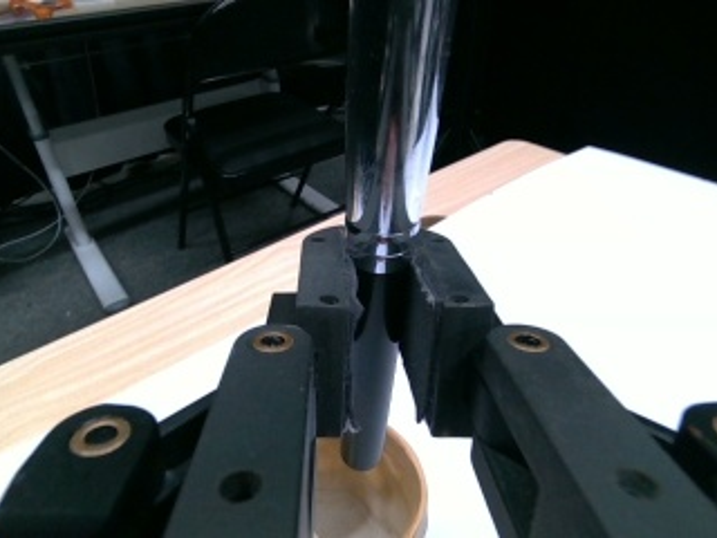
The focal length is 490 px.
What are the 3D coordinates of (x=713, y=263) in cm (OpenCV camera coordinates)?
(28.9, -0.5, 40.5)

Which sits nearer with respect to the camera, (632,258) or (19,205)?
(632,258)

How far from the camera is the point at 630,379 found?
1.001ft

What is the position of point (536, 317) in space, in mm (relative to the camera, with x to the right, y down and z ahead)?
(126, 34, 350)

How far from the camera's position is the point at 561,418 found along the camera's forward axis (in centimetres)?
5.9

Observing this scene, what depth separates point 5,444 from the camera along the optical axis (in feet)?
0.87

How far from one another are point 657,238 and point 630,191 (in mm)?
87

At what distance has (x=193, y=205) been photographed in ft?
5.49

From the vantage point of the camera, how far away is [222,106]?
1.34 metres

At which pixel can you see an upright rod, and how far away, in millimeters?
(386, 169), 86 millimeters

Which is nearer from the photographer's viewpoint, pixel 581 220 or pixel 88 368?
pixel 88 368

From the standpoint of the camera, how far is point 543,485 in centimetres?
5.7

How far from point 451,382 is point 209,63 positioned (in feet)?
3.32

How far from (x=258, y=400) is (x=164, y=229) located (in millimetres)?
1627

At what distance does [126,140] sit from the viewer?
1.45 metres

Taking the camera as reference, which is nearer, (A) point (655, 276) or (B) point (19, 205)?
(A) point (655, 276)

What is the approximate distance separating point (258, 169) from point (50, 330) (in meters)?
0.67

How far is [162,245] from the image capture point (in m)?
1.49
